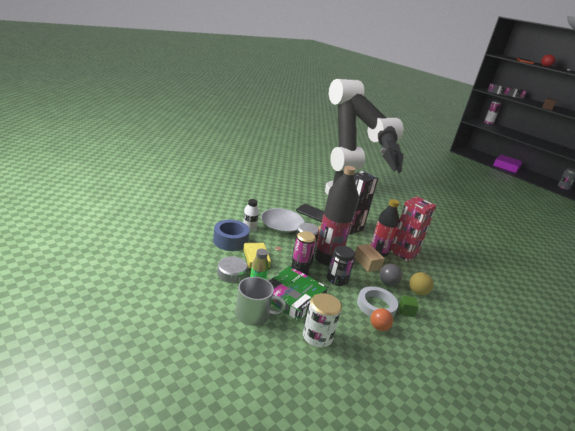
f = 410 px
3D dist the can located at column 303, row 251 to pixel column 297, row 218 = 13.0 inches
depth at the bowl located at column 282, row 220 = 58.0 inches
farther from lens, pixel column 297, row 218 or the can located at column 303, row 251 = pixel column 297, row 218
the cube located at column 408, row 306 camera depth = 43.8 inches
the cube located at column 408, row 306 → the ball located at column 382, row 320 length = 4.8 inches
